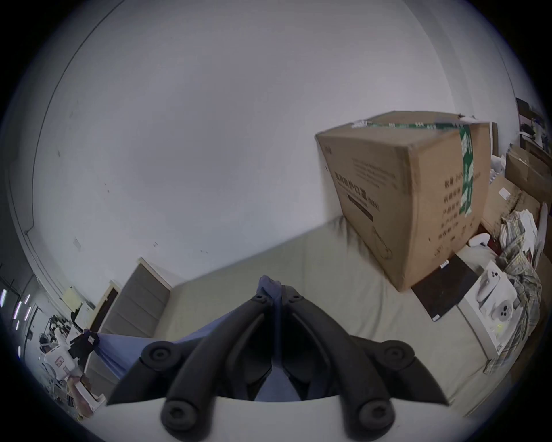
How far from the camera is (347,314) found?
48.1 centimetres

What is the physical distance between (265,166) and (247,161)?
9.5 centimetres

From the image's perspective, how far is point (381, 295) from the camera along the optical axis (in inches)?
18.42

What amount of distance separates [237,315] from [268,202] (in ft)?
2.754

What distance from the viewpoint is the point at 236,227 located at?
957mm

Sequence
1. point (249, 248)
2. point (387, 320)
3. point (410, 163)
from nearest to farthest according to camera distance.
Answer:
point (410, 163) → point (387, 320) → point (249, 248)

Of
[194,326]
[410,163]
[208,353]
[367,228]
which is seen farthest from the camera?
[194,326]

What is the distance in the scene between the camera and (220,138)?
27.99 inches

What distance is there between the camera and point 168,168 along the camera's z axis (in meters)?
0.749

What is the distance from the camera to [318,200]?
2.992 ft

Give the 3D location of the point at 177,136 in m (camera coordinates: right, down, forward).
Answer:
(-0.511, -0.439, 0.676)

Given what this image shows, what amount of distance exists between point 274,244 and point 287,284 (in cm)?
34.7

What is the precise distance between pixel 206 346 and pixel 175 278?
143.5cm

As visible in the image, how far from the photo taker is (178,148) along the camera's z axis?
70.6cm

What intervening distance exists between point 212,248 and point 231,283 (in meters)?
0.267

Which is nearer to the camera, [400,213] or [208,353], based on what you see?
[208,353]

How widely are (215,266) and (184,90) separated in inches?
43.97

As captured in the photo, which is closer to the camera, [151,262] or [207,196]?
[207,196]

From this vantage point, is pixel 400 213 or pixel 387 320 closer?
pixel 400 213

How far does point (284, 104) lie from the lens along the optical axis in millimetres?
652

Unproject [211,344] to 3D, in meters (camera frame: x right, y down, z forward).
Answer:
(-0.026, 0.049, 0.049)

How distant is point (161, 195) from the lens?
0.818m

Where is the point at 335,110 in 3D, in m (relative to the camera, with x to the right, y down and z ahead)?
(0.302, -0.564, 0.670)
